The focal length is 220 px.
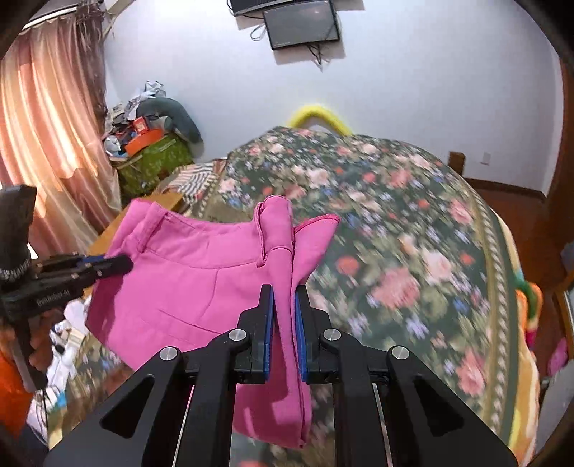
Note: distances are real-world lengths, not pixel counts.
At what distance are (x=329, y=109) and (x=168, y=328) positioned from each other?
1.399m

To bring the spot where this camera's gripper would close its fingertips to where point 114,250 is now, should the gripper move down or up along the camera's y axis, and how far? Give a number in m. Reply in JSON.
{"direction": "up", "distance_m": 0.024}

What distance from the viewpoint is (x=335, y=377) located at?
0.208 ft

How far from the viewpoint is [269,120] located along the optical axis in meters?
1.334

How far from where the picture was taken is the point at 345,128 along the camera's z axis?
4.020 feet

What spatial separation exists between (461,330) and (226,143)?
5.554 ft

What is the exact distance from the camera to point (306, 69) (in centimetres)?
102.9

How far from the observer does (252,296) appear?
15.3cm

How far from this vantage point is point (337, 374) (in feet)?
0.205

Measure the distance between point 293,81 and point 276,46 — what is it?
0.253m

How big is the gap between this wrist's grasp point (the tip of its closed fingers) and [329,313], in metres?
0.152

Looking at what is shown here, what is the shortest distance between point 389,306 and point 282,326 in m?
0.192

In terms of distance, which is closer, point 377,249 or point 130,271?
point 130,271

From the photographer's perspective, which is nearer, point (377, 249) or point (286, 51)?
point (377, 249)

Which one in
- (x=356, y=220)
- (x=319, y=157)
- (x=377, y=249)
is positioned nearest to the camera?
(x=377, y=249)

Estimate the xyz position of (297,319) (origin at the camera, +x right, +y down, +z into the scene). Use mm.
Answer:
(7, 35, 92)

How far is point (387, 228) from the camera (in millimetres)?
306

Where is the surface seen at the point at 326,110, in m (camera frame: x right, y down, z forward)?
(0.282, -0.782, 1.183)

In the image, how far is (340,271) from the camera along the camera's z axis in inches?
11.37

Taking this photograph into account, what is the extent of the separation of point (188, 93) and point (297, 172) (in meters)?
1.379

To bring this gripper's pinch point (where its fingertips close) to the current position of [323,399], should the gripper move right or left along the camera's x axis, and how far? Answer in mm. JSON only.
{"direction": "right", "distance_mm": 40}

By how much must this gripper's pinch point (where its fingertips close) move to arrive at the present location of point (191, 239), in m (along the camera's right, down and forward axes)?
(-0.086, -0.036, 0.072)

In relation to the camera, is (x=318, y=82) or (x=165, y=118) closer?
(x=318, y=82)

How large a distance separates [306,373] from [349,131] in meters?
1.441

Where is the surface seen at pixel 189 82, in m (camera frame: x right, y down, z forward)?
(-0.661, -1.125, 1.216)

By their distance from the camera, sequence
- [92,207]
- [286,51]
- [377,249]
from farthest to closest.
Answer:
[92,207] > [286,51] > [377,249]

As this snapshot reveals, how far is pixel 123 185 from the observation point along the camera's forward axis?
139.8 centimetres
